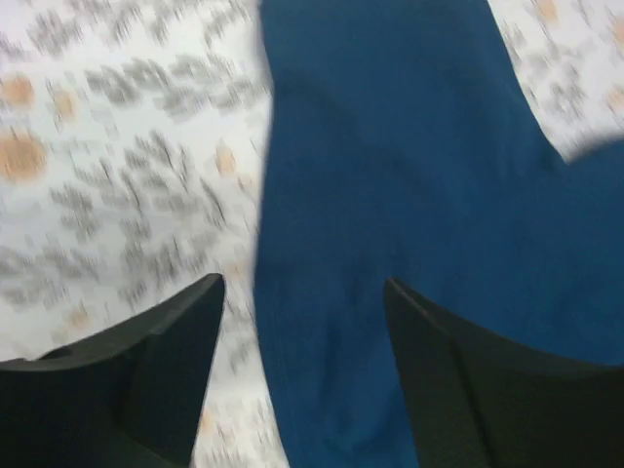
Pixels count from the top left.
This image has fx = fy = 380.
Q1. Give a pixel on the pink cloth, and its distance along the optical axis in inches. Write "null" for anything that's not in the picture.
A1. null

Q2. Guess how far the spot at pixel x=449, y=254 is from the lens. Give it in inches.
A2. About 10 in

Q3. How far apart, point to point, are the spot at pixel x=258, y=152 and the spot at pixel x=369, y=336 in inches?
A3. About 5 in

